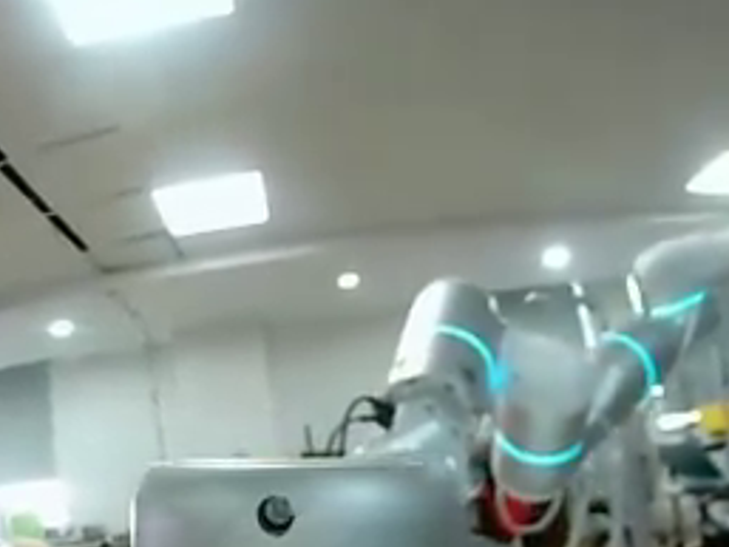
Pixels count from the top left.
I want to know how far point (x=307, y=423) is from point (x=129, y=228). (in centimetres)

About 210.9 cm.

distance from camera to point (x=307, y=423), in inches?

About 180.2 in.

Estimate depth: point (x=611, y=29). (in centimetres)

About 241.1 cm.

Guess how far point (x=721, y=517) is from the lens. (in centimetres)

About 237.9 cm.

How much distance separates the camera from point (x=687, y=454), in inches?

About 90.7 in.

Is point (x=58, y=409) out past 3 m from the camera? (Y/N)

Y.

